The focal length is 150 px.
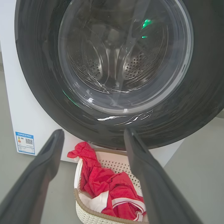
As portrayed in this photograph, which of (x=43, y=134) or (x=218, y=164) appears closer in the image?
(x=43, y=134)

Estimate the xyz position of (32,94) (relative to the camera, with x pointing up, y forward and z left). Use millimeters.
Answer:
(54, 449, 247)

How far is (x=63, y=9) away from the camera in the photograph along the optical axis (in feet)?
1.141

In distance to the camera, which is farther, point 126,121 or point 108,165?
point 108,165

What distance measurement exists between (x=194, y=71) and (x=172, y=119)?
13.4cm

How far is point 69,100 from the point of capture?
0.439 meters

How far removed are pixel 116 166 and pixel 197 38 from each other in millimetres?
484

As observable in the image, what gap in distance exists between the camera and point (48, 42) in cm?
37.3

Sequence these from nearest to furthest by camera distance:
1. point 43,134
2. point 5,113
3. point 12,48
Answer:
point 12,48 < point 43,134 < point 5,113

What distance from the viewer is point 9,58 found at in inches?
15.51

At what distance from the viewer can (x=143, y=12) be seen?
0.372m

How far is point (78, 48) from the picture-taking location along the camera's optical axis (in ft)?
1.388

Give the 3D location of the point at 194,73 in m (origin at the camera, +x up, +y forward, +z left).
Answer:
(0.091, 0.388, -0.197)

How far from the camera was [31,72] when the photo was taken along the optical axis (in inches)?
15.13

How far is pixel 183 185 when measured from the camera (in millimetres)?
711

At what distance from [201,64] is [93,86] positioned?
11.19 inches

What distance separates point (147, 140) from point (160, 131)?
0.142ft
